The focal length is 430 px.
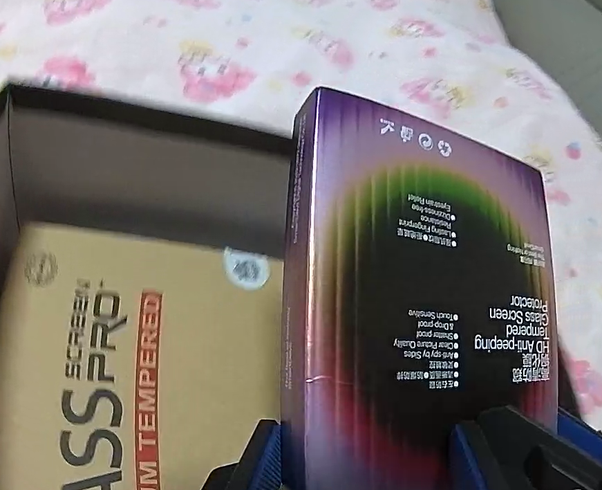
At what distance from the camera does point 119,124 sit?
173 mm

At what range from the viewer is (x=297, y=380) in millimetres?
100

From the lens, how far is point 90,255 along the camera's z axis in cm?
17.6

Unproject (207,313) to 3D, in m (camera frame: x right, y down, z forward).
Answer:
(-0.042, 0.029, 0.182)

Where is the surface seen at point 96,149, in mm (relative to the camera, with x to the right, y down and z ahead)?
(-96, -48, 179)

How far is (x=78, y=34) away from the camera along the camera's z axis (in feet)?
0.98

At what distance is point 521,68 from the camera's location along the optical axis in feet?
1.81

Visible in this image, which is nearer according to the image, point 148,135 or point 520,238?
point 520,238

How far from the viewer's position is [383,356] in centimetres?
10.3

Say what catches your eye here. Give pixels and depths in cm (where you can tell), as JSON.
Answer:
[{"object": "purple-black screen protector box", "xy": [420, 356], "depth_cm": 10.7}, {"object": "tan tempered-glass box", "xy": [103, 396]}]

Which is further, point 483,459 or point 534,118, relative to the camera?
point 534,118

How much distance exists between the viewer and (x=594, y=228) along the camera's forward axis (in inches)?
15.96

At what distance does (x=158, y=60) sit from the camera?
31.4cm

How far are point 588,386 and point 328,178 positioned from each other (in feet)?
0.93

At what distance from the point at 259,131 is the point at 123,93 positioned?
0.15m

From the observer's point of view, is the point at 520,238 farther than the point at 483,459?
Yes

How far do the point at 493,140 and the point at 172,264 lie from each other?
1.341 feet

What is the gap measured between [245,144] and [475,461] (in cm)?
16.2
